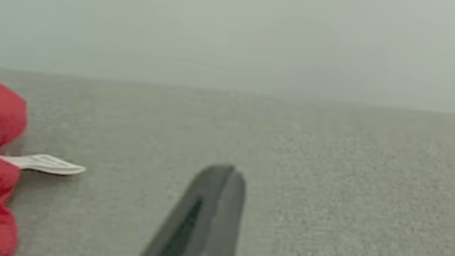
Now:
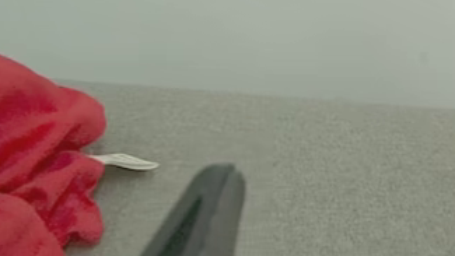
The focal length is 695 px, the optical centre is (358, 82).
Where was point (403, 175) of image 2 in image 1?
[356, 183]
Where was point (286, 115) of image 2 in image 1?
[231, 113]
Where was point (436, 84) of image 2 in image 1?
[391, 79]
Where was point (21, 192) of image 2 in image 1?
out of view
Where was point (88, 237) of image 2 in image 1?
out of view
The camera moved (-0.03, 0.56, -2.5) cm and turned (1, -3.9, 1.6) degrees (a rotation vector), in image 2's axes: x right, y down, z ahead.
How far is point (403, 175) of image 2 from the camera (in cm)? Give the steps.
Match in image 1: (356, 183)
Lens distortion: small
With the camera's turn undone = (356, 183) rotated by (-1, 3.9, -1.6) degrees = (406, 195)
Disparity in y = 195 - 175 = 20 px
Pixels from centre = 195 - 82 = 113 px
Depth = (focal length * move down - pixels from centre * move ahead) / disparity = (695 * 0.56 - 113 * (-2.5)) / 20 = (389.2 - (-282.5)) / 20 = 671.7 / 20 = 33.6 cm
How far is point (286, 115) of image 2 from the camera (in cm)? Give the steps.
Match in image 1: (231, 113)
Lens distortion: small
With the camera's turn undone = (231, 113) rotated by (-1, 3.9, -1.6) degrees = (280, 128)
Disparity in y = 128 - 115 = 13 px
Pixels from centre = 128 - 82 = 46 px
Depth = (focal length * move down - pixels from centre * move ahead) / disparity = (695 * 0.56 - 46 * (-2.5)) / 13 = (389.2 - (-115)) / 13 = 504.2 / 13 = 38.8 cm
